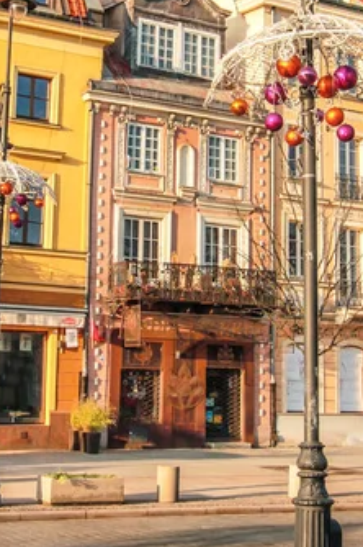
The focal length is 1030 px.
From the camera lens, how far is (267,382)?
29782 millimetres

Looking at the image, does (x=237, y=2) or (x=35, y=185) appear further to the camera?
(x=237, y=2)

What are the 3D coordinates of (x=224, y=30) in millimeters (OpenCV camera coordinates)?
(1338, -7454, 31326)

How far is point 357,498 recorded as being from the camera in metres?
18.6

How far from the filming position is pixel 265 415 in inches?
1170

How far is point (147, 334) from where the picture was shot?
28009 mm

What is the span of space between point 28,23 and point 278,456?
43.5ft

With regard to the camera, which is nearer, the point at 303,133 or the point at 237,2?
the point at 303,133

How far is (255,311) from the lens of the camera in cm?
2924

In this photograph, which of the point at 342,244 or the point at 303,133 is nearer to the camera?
the point at 303,133

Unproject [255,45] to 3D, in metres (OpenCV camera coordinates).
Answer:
(0.68, -2.08, 9.30)

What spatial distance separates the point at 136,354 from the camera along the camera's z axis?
28.0 meters

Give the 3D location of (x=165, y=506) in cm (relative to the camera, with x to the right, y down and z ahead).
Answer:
(-25, 362, 1647)

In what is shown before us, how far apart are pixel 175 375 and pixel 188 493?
1016 centimetres

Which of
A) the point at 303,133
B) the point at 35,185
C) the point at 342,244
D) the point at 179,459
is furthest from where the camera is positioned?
the point at 342,244

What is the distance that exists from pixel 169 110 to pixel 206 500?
1416 cm

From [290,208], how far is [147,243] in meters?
5.14

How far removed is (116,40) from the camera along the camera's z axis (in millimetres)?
29893

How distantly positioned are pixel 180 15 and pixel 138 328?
996 cm

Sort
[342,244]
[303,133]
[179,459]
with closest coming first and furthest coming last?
[303,133] < [179,459] < [342,244]

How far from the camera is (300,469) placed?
8.17m

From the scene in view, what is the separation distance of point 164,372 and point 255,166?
6.89 m

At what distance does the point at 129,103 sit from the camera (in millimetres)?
28320
